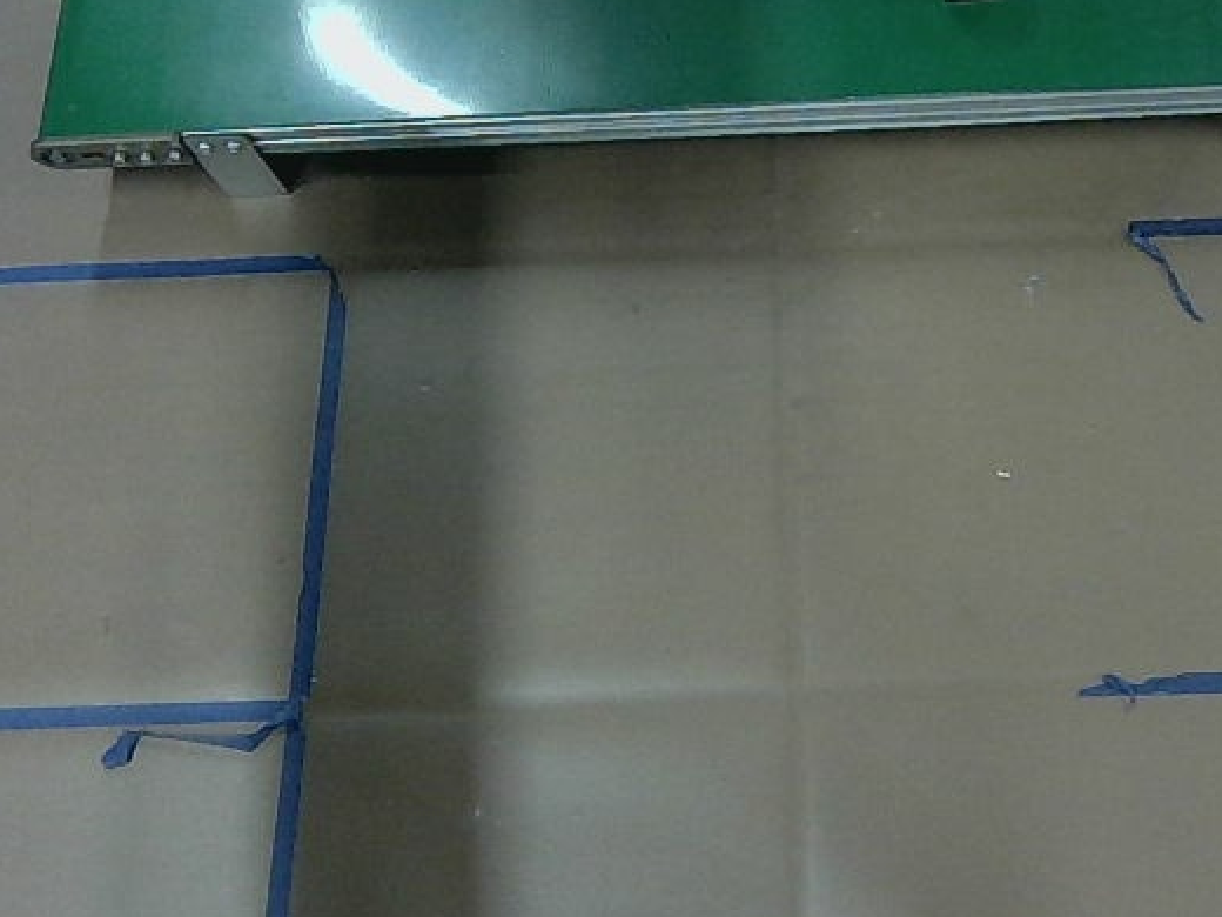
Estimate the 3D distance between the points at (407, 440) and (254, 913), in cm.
23.4
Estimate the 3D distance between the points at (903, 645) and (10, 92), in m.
0.598
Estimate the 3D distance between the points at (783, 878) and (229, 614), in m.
0.303
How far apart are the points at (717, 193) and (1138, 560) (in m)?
0.294
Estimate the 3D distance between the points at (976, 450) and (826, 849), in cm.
20.7
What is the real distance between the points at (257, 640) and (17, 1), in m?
0.430
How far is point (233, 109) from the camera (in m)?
0.861
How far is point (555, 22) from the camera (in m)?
0.871
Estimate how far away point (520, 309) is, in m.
0.875
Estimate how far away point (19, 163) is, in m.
0.932
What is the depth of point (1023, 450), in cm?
83.1
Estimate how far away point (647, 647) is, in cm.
79.8
